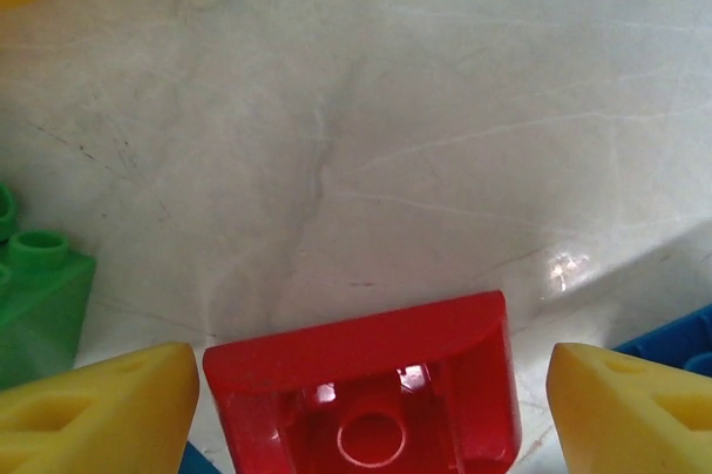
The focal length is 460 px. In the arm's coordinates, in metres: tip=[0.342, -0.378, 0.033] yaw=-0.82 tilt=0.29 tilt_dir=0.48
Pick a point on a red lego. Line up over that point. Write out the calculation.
Red lego: at (365, 381)
Going straight down, the gripper lands at: (372, 368)
Gap right in the picture ≈ -0.003 m
Gap up in the picture ≈ 0.001 m
Picture right, in the arm's axes = (cos(yaw), sin(yaw)) = (cos(-0.82), sin(-0.82)) = (0.682, -0.731)
Picture up, in the arm's axes = (-sin(yaw), cos(yaw)) = (0.731, 0.682)
Move = gap right · picture right + gap up · picture up = -0.003 · (0.682, -0.731) + 0.001 · (0.731, 0.682) = (-0.001, 0.003) m
New position = tip + move = (0.342, -0.378) + (-0.001, 0.003) = (0.341, -0.375) m
Distance to move = √((-0.001)² + 0.003²) = 0.003 m
Lined up already (within 0.02 m)? 0.003 < 0.02, so yes
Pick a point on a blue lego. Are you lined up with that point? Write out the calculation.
Blue lego: at (704, 338)
Going straight down, the gripper lands at: (372, 368)
Gap right in the picture ≈ 0.071 m
Gap up in the picture ≈ 0.002 m
Picture right, in the arm's axes = (cos(yaw), sin(yaw)) = (cos(-0.82), sin(-0.82)) = (0.682, -0.731)
Picture up, in the arm's axes = (-sin(yaw), cos(yaw)) = (0.731, 0.682)
Move = gap right · picture right + gap up · picture up = 0.071 · (0.682, -0.731) + 0.002 · (0.731, 0.682) = (0.050, -0.051) m
New position = tip + move = (0.342, -0.378) + (0.050, -0.051) = (0.392, -0.429) m
Distance to move = √(0.050² + (-0.051)²) = 0.071 m
Lined up (within 0.02 m)? 0.071 ≥ 0.02, so no
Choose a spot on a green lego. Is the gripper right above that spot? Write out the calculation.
Green lego: at (41, 285)
Going straight down, the gripper lands at: (372, 368)
Gap right in the picture ≈ -0.059 m
Gap up in the picture ≈ 0.021 m
Picture right, in the arm's axes = (cos(yaw), sin(yaw)) = (cos(-0.82), sin(-0.82)) = (0.682, -0.731)
Picture up, in the arm's axes = (-sin(yaw), cos(yaw)) = (0.731, 0.682)
Move = gap right · picture right + gap up · picture up = -0.059 · (0.682, -0.731) + 0.021 · (0.731, 0.682) = (-0.025, 0.057) m
New position = tip + move = (0.342, -0.378) + (-0.025, 0.057) = (0.317, -0.321) m
Distance to move = √((-0.025)² + 0.057²) = 0.062 m
Lined up (within 0.02 m)? 0.062 ≥ 0.02, so no
